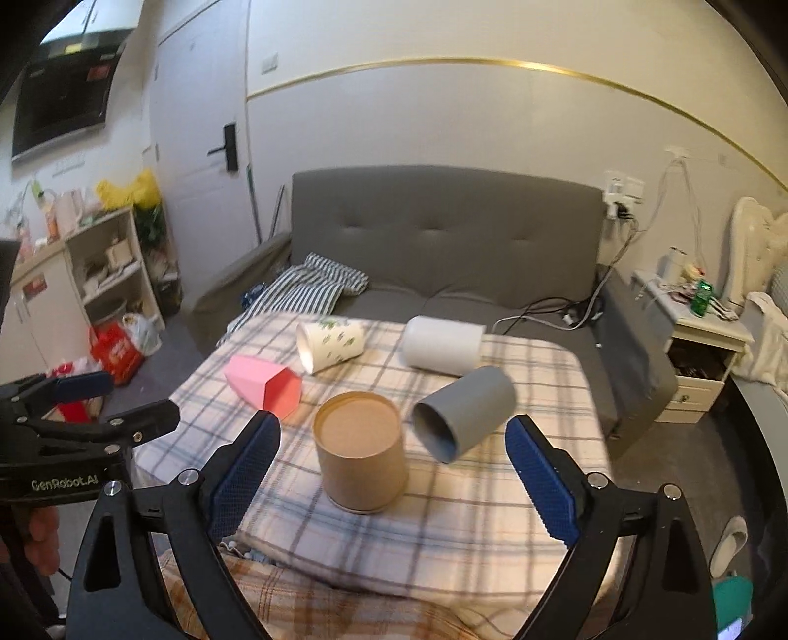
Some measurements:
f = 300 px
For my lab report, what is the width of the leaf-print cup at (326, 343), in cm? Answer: The estimated width of the leaf-print cup at (326, 343) is 6.6 centimeters.
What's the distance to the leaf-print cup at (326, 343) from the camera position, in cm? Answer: Measured from the camera, the leaf-print cup at (326, 343) is 38.9 centimeters away.
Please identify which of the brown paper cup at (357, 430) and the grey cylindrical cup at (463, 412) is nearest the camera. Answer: Of the brown paper cup at (357, 430) and the grey cylindrical cup at (463, 412), the lower depth value goes to the brown paper cup.
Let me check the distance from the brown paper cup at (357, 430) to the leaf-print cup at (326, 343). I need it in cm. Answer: The vector from the brown paper cup at (357, 430) to the leaf-print cup at (326, 343) has a length of 17.8 centimeters.
